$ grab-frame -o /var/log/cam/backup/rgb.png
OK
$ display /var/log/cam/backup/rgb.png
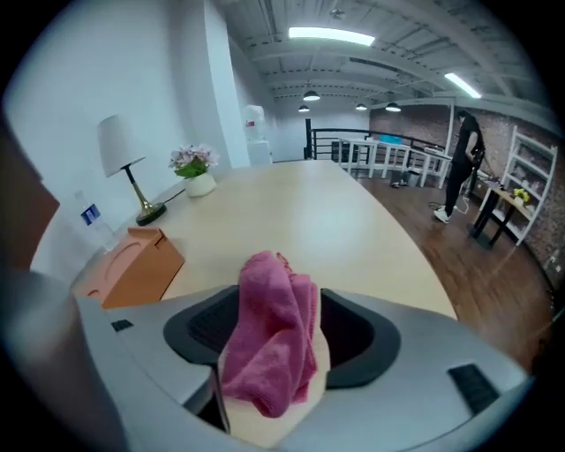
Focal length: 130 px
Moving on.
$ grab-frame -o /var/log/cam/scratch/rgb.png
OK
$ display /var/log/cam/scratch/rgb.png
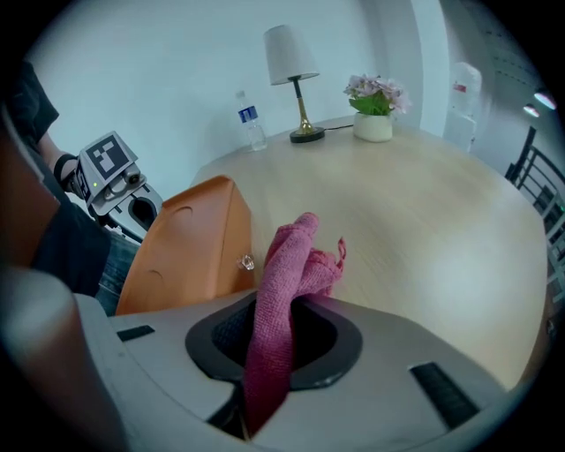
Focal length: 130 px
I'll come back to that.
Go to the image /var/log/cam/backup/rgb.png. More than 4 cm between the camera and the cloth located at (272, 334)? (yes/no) Yes
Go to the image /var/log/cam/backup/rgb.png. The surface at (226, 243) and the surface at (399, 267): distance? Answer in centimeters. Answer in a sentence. The straight-line distance between the surface at (226, 243) and the surface at (399, 267) is 29.9 cm.
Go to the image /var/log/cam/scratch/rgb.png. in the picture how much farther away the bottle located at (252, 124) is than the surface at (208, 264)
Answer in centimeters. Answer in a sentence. The depth gap between the surface at (208, 264) and the farther bottle located at (252, 124) is 30.9 cm.
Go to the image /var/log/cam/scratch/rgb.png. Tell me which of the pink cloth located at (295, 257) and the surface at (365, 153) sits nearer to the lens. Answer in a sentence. Of the pink cloth located at (295, 257) and the surface at (365, 153), the camera is closer to the pink cloth located at (295, 257).
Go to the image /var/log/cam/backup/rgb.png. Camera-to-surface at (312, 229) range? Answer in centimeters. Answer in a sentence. From the lens, the surface at (312, 229) is about 24.9 cm away.
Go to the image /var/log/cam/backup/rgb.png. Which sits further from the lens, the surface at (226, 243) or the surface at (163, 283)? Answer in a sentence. Between the surface at (163, 283) and the surface at (226, 243), the more distant from the lens is the surface at (226, 243).
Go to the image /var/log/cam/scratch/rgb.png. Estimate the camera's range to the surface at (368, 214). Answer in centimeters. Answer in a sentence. The distance between the camera and the surface at (368, 214) comes out to 16.3 cm.
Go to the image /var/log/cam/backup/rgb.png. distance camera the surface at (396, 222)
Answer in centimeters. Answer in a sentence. The depth of the surface at (396, 222) is 22.9 cm.
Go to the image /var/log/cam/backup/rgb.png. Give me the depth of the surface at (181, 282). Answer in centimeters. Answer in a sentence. Seen from the camera, the surface at (181, 282) lies at a depth of 18.2 cm.
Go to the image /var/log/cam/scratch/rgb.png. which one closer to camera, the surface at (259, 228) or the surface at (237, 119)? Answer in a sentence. Between the surface at (237, 119) and the surface at (259, 228), the nearer to the camera turns out to be the surface at (259, 228).
